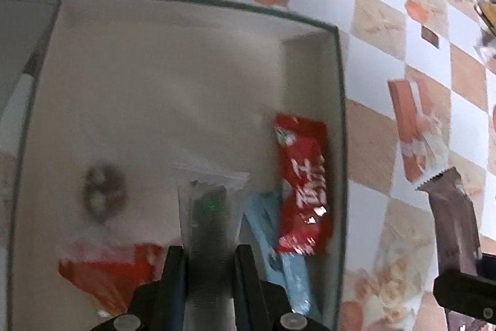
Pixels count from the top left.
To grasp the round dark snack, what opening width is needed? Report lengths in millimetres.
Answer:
about 31 millimetres
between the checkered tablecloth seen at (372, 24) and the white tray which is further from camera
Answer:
the checkered tablecloth
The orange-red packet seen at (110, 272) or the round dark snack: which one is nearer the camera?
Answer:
the orange-red packet
